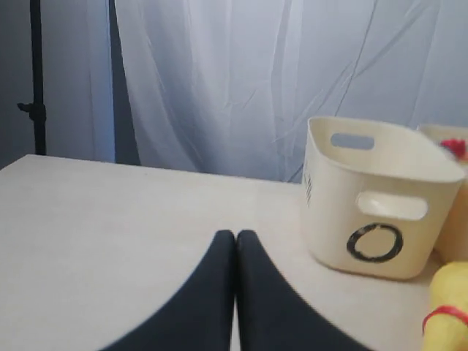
Input: How far to go forward till I'm level with the rubber chicken at (446, 325), in mm? Format: JSON
Output: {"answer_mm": 142}
Input: how to center the jaws on the rubber chicken at (446, 325)? left or right, up or down, how much
Report lengths in mm. Format: JSON Use signs: + is right and up.
Output: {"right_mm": 182, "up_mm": -172}
